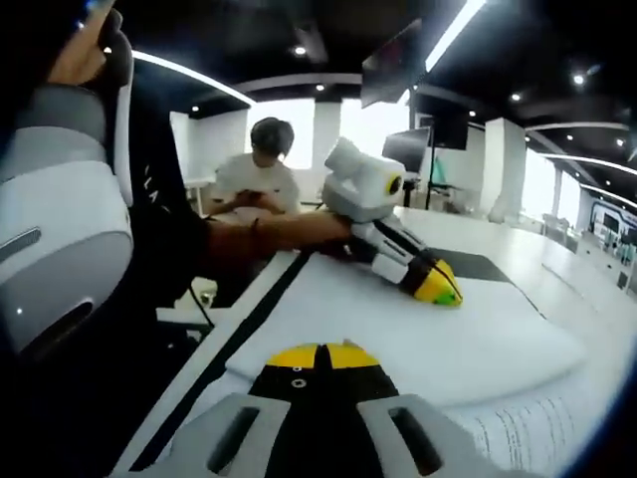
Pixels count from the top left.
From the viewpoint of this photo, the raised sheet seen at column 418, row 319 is 16 centimeters away.
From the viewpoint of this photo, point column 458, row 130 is 144 centimeters away.
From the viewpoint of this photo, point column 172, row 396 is 8 centimeters away.
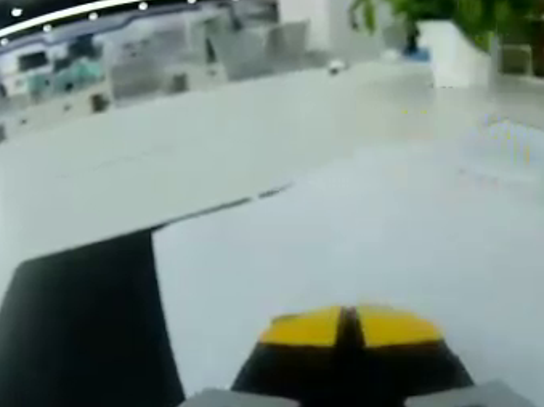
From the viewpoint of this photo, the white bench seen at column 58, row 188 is 34 centimeters away.
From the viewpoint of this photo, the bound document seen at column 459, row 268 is 14 centimeters away.
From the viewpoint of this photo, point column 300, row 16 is 324 centimeters away.
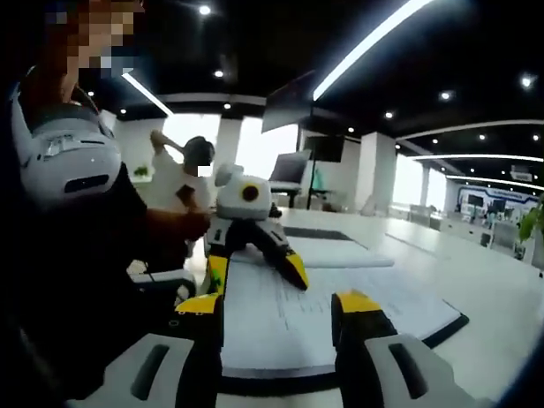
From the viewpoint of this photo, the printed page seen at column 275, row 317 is 16 centimeters away.
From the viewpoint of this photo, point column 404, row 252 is 40 centimeters away.
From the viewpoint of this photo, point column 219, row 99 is 385 centimeters away.
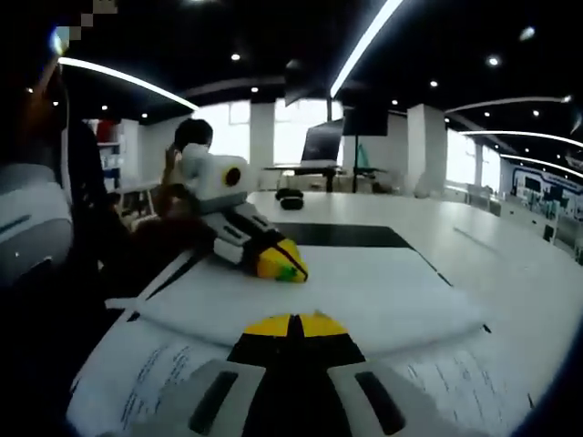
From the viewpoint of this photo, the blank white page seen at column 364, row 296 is 16 centimeters away.
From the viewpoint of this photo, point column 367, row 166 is 185 centimeters away.
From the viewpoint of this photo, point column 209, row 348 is 10 centimeters away.
